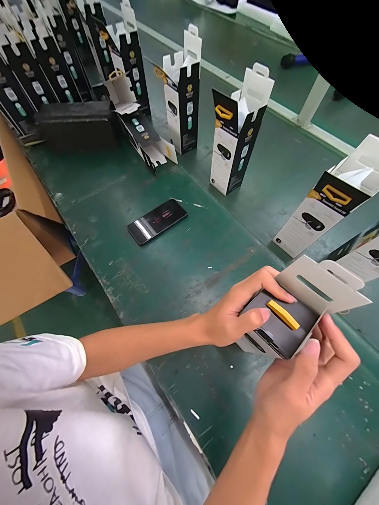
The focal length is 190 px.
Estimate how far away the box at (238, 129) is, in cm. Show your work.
Edge pixels: (256, 62), (216, 189)
True span across the view ≈ 35.5 cm
Span in the image = √((256 − 216)² + (189 − 62)²) = 133 px
Distance from the camera = focal length × true span ÷ span in the image = 190 × 35.5 ÷ 133 = 50.7 cm
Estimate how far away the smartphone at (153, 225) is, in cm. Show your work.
Edge pixels: (132, 237), (181, 206)
True span across the view ≈ 16.4 cm
Span in the image = √((181 − 132)² + (237 − 206)²) = 58 px
Distance from the camera = focal length × true span ÷ span in the image = 190 × 16.4 ÷ 58 = 53.7 cm
